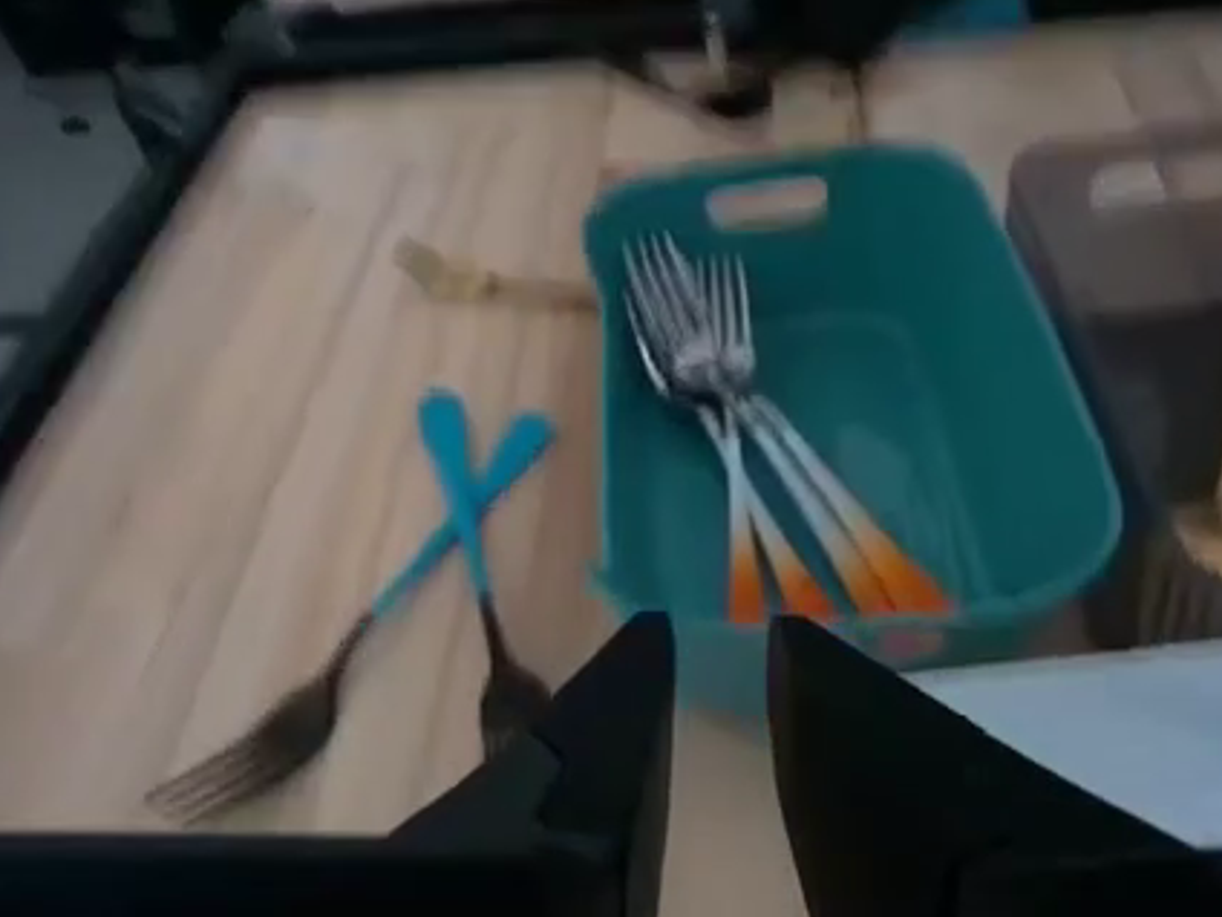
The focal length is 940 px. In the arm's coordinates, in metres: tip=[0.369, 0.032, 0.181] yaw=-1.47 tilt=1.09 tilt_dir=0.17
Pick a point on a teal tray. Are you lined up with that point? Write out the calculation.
Teal tray: pixel (915, 370)
Going straight down, the gripper lands: below the picture
Gap right in the picture ≈ 0.077 m
Gap up in the picture ≈ 0.241 m
Picture right, in the arm's axes = (cos(yaw), sin(yaw)) = (cos(-1.47), sin(-1.47)) = (0.101, -0.995)
Picture up, in the arm's axes = (-sin(yaw), cos(yaw)) = (0.995, 0.101)
Move = gap right × picture right + gap up × picture up = 0.077 × (0.101, -0.995) + 0.241 × (0.995, 0.101) = (0.248, -0.052) m
Target = tip + move = (0.369, 0.032) + (0.248, -0.052) = (0.617, -0.020) m
Length of the move = √(0.248² + (-0.052)²) = 0.253 m
Lined up (within 0.02 m)? 0.253 ≥ 0.02, so no
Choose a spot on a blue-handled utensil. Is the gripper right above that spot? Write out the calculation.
Blue-handled utensil: pixel (448, 442)
Going straight down, the gripper lands: below the picture
Gap right in the picture ≈ -0.119 m
Gap up in the picture ≈ 0.223 m
Picture right, in the arm's axes = (cos(yaw), sin(yaw)) = (cos(-1.47), sin(-1.47)) = (0.101, -0.995)
Picture up, in the arm's axes = (-sin(yaw), cos(yaw)) = (0.995, 0.101)
Move = gap right × picture right + gap up × picture up = -0.119 × (0.101, -0.995) + 0.223 × (0.995, 0.101) = (0.210, 0.141) m
Target = tip + move = (0.369, 0.032) + (0.210, 0.141) = (0.579, 0.173) m
Length of the move = √(0.210² + 0.141²) = 0.253 m
Lined up (within 0.02 m)? 0.253 ≥ 0.02, so no
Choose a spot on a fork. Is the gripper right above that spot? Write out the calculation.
Fork: pixel (292, 728)
Going straight down, the gripper lands: below the picture
Gap right in the picture ≈ -0.159 m
Gap up in the picture ≈ 0.098 m
Picture right, in the arm's axes = (cos(yaw), sin(yaw)) = (cos(-1.47), sin(-1.47)) = (0.101, -0.995)
Picture up, in the arm's axes = (-sin(yaw), cos(yaw)) = (0.995, 0.101)
Move = gap right × picture right + gap up × picture up = -0.159 × (0.101, -0.995) + 0.098 × (0.995, 0.101) = (0.081, 0.168) m
Target = tip + move = (0.369, 0.032) + (0.081, 0.168) = (0.450, 0.200) m
Length of the move = √(0.081² + 0.168²) = 0.187 m
Lined up (within 0.02 m)? 0.187 ≥ 0.02, so no
